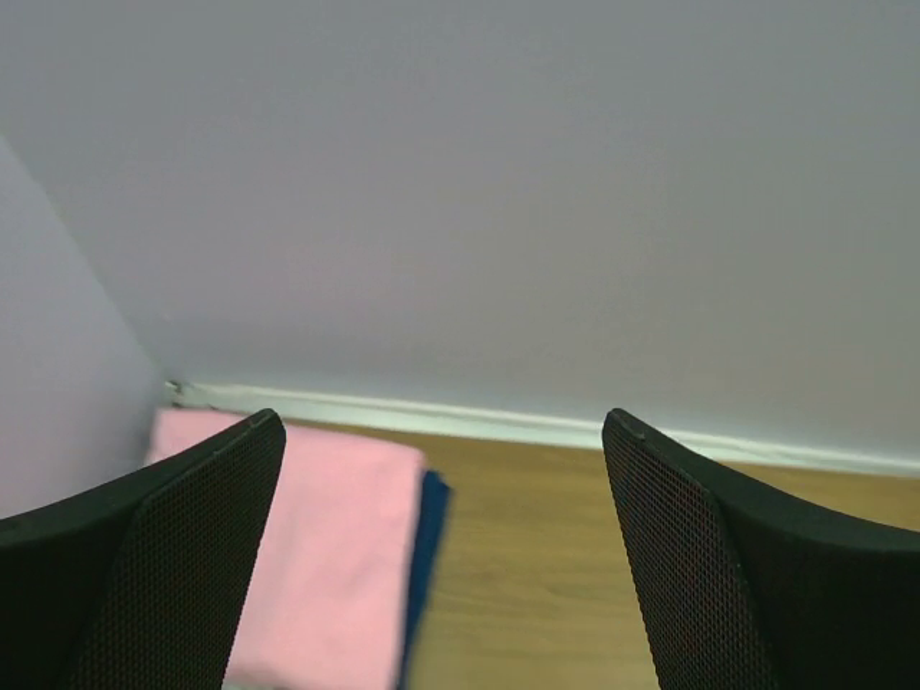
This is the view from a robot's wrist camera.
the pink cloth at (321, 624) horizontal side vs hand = Left
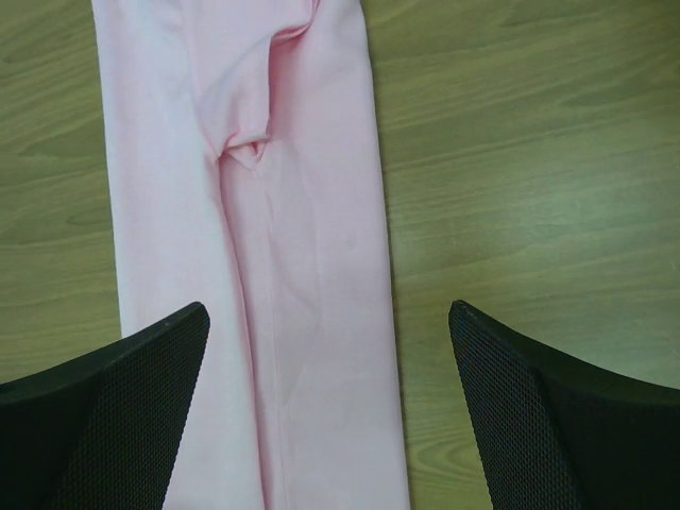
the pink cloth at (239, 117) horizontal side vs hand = Left
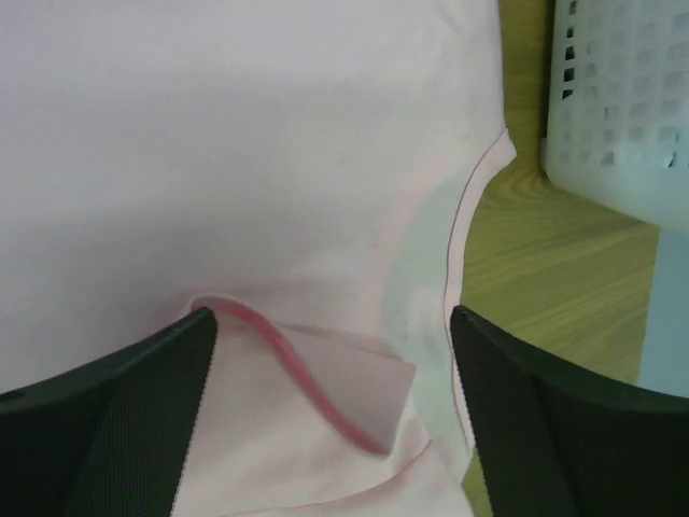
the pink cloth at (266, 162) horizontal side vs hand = Left
